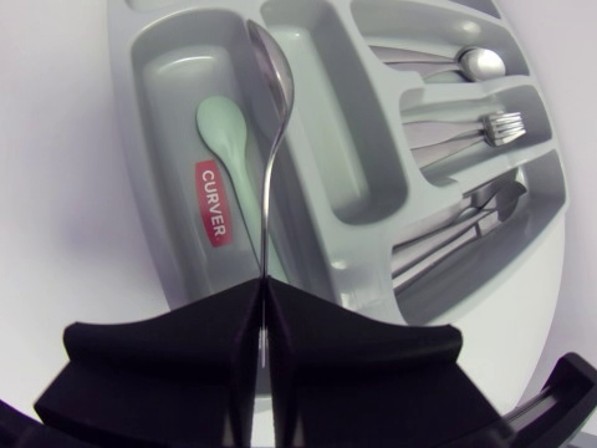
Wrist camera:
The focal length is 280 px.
Operator: Please determine how far apart the pale green spoon at (x=219, y=125) and the organizer at (x=149, y=162) are. Report lengths in inches. Just the number.
Robot: 1.8
Operator: Please determine how far apart point (x=428, y=69) and point (x=111, y=212) are. Report lengths in inches. Just the number.
Robot: 9.6
Operator: Please determine how far apart point (x=122, y=47) and point (x=92, y=283) are. Report lengths in inches. Just the number.
Robot: 4.8
Operator: Please determine how far apart point (x=131, y=45) and point (x=225, y=197) are. Report lengths in inches. Just the number.
Robot: 3.6
Operator: Work out how far the pale green spoon at (x=219, y=125) is from the camera's viewpoint. Report lengths in inches. Just the number.
Robot: 5.3
